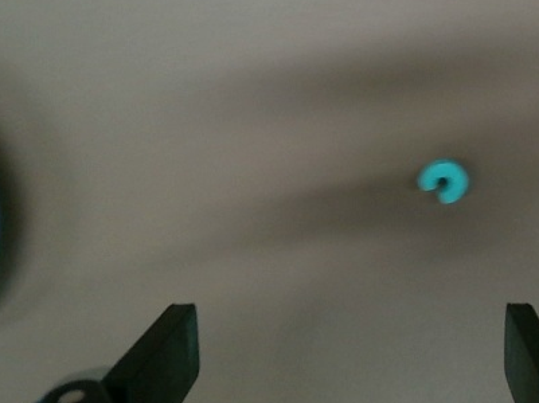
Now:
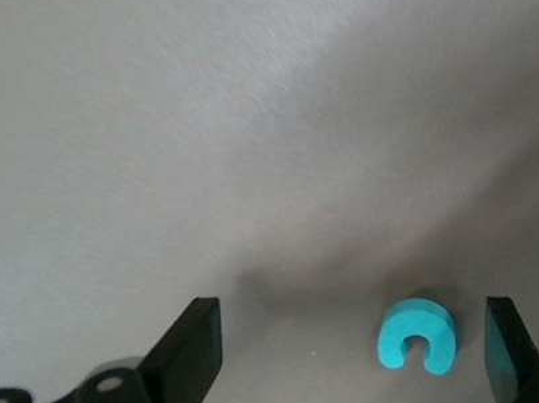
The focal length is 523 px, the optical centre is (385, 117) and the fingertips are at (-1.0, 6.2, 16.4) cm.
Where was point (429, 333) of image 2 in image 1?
[451, 176]
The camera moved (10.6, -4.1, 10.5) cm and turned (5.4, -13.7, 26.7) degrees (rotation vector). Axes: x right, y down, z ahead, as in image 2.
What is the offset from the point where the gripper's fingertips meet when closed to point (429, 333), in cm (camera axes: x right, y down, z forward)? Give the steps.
Match in image 1: (451, 176)
Lens distortion: small
Without the rotation = (451, 176) rotated by (-5.4, 13.7, -26.7) degrees = (615, 161)
Disparity in x = 615 - 429 = 186 px
Pixels from centre = 615 - 385 = 230 px
Depth = (focal length * move right - pixels from centre * move ahead) / disparity = (523 * 10.6 - 230 * 10.5) / 186 = (5543.8 - 2415) / 186 = 3128.8 / 186 = 16.8 cm
Right of the camera = (x - centre x) * depth / focal length = (429 - 385) * 16.8 / 523 = 1.4 cm
Down from the camera = (y - centre y) * depth / focal length = (333 - 117) * 16.8 / 523 = 6.9 cm
Offset = (right, down, depth) - fingertips = (1.4, 6.9, 16.8) - (-1.0, 6.2, 16.4) = (2.4, 0.7, 0.4) cm
Between the fingers? maybe
